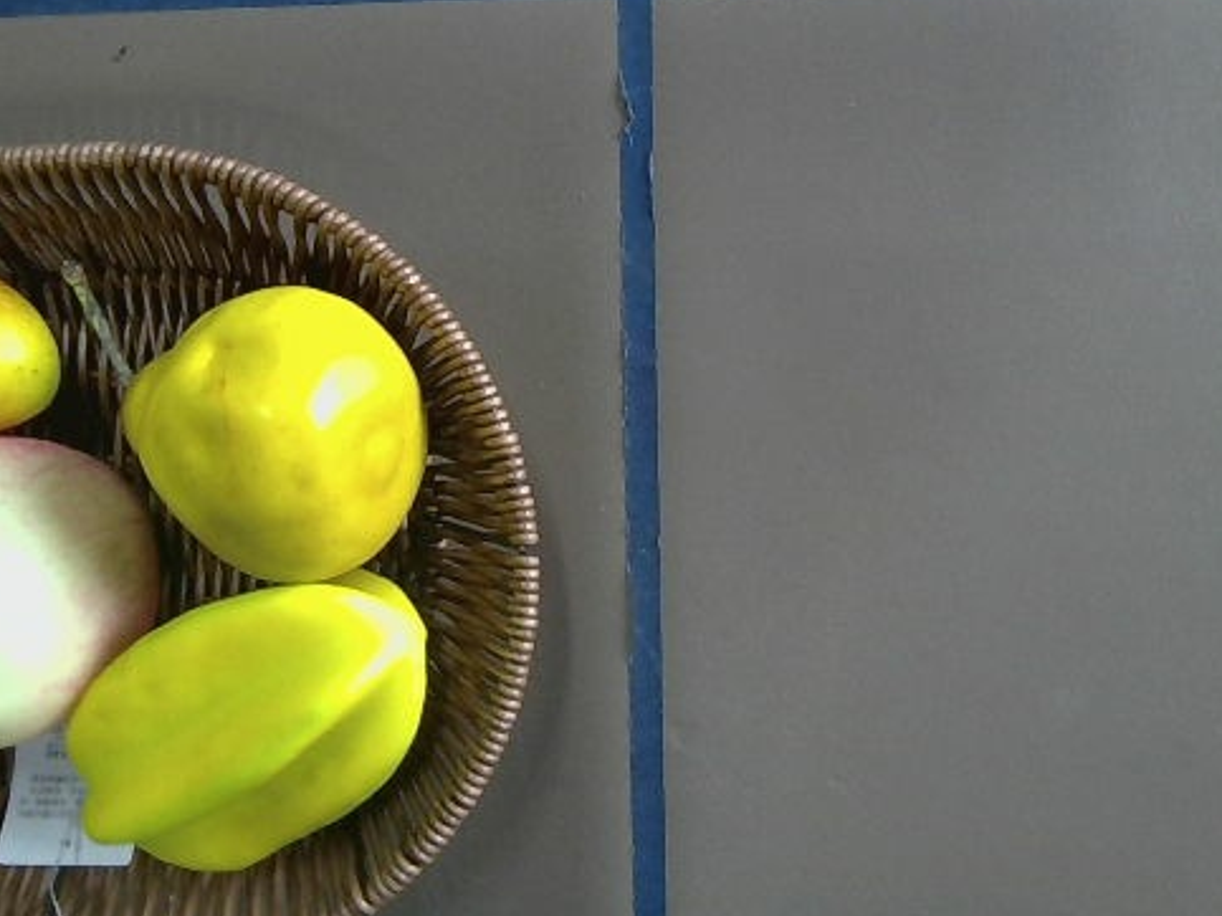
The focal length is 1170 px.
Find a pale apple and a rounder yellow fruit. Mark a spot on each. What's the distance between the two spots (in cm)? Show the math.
Pale apple: at (18, 575), depth ~ 29.5 cm
Rounder yellow fruit: at (277, 423), depth ~ 27.5 cm
Gap in the image plane ~ 8.3 cm
Depth gap = 29.5 - 27.5 = 2.0 cm
Total distance = sqrt(gap in the image plane**2 + depth gap**2) = sqrt(8.3**2 + 2.0**2) = 8.5 cm
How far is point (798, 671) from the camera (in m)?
0.352
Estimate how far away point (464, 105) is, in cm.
35.1
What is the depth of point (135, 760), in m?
0.295
